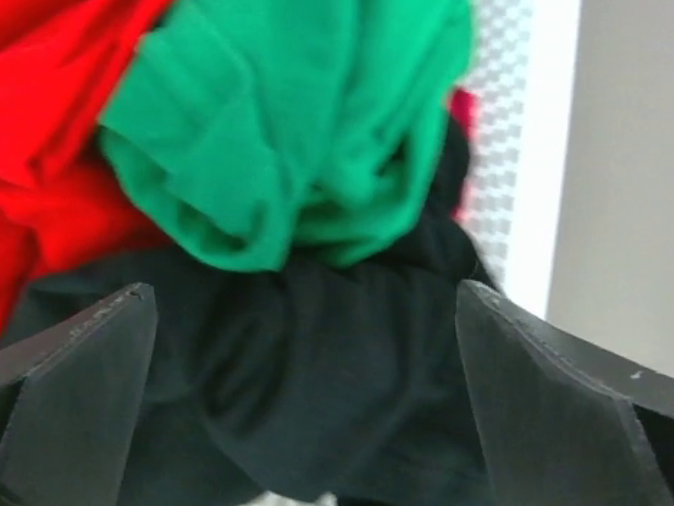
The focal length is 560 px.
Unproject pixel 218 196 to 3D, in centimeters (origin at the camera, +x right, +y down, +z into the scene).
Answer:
(-4.1, -1.9, 19.1)

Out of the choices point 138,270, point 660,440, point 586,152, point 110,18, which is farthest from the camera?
point 586,152

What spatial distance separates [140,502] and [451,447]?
0.411ft

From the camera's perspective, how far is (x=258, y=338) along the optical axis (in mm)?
199

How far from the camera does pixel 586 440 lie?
0.084m

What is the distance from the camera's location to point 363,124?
0.699 ft

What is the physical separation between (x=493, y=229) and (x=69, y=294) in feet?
0.561

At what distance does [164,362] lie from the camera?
190 millimetres

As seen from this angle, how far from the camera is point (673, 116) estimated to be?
0.329m

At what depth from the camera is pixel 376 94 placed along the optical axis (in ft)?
0.699

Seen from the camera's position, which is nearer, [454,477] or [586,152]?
[454,477]

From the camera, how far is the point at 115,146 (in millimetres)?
198

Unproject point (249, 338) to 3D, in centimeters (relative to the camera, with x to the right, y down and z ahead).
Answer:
(-3.1, 3.0, 19.9)

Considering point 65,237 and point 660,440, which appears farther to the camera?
point 65,237

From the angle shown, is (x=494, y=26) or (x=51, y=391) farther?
(x=494, y=26)

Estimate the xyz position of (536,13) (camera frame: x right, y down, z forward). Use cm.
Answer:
(8.2, -9.9, 23.2)

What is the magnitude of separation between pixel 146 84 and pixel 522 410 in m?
0.163

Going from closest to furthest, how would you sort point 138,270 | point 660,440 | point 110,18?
point 660,440 < point 138,270 < point 110,18

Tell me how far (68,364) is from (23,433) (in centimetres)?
1.6

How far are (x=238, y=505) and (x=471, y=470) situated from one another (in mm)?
98

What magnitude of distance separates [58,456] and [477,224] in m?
0.203

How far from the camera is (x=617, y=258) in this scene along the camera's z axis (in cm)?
33.4

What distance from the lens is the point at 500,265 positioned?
0.791 ft
